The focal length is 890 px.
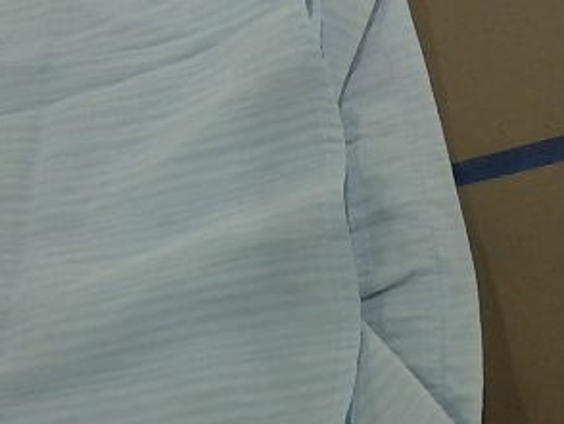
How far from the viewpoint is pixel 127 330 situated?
1.140ft

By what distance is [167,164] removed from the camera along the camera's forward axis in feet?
1.221

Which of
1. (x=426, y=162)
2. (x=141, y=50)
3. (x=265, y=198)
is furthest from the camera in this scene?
(x=141, y=50)

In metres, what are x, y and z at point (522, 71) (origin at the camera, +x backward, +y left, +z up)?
(-0.323, -0.089, 0.052)

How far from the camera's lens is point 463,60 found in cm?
33.6

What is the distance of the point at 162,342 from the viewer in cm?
34.1

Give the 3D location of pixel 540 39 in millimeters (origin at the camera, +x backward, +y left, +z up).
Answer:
(-325, -96, 65)

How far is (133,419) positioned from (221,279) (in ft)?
0.199

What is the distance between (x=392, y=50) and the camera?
35.1cm

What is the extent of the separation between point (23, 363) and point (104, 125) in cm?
10.5

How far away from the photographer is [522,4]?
33.4cm

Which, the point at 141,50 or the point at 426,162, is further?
the point at 141,50

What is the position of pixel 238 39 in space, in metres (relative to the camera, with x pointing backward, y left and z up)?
(-0.385, 0.018, 0.073)

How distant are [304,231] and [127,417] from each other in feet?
0.311

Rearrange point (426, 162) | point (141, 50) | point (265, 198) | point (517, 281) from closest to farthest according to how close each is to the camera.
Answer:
1. point (517, 281)
2. point (426, 162)
3. point (265, 198)
4. point (141, 50)

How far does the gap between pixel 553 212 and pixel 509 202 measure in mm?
16

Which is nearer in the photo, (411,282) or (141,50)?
(411,282)

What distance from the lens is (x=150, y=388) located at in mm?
337

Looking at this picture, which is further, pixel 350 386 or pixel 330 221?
pixel 330 221

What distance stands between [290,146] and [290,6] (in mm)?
67

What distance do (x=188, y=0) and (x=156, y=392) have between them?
0.576ft

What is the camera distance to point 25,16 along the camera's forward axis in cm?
44.5

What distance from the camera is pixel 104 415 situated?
34.0 centimetres
